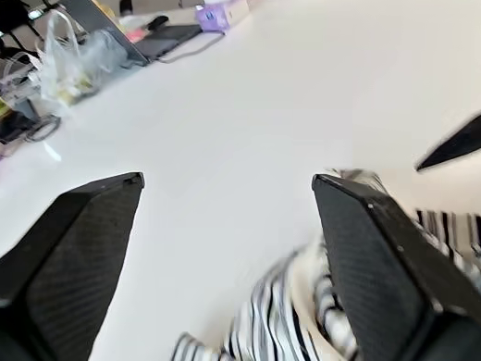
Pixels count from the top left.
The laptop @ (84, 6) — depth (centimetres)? 72cm.
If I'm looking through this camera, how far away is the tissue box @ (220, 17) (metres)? 0.75m.
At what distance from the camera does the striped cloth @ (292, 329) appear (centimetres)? 18cm.
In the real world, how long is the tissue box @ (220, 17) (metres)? 0.14m.
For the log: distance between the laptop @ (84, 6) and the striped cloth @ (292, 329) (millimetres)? 864mm.
